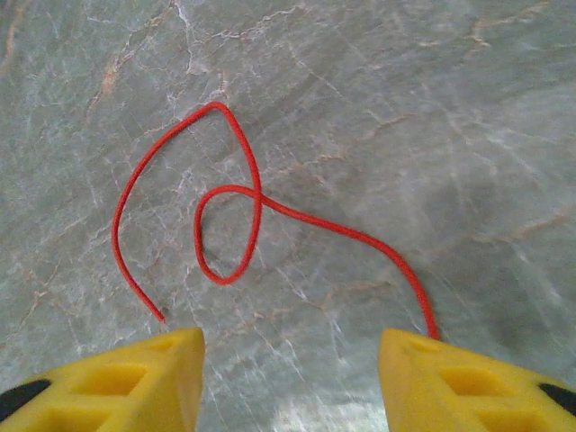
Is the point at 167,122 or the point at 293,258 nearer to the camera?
the point at 293,258

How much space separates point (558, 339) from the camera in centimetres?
11.2

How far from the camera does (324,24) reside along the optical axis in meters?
0.147

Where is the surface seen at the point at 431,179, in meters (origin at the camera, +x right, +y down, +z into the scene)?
(0.051, -0.012, 0.129)

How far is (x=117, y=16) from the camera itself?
0.662ft

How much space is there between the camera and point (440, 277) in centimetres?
12.8

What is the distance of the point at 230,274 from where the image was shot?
0.167 m

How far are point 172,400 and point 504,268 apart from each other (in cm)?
11.0

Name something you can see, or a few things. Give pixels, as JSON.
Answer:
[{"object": "looped red cable", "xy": [229, 229]}]

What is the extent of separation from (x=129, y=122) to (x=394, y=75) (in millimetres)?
145

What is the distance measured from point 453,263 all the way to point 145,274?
15.4 cm

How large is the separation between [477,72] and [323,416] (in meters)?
0.147

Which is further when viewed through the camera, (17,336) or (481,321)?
(17,336)

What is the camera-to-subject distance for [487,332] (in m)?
0.121

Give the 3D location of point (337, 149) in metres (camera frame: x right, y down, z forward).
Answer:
(0.019, -0.026, 0.145)

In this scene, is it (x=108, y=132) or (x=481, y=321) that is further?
(x=108, y=132)

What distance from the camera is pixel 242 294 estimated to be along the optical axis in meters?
0.164

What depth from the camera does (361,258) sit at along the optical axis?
0.140m
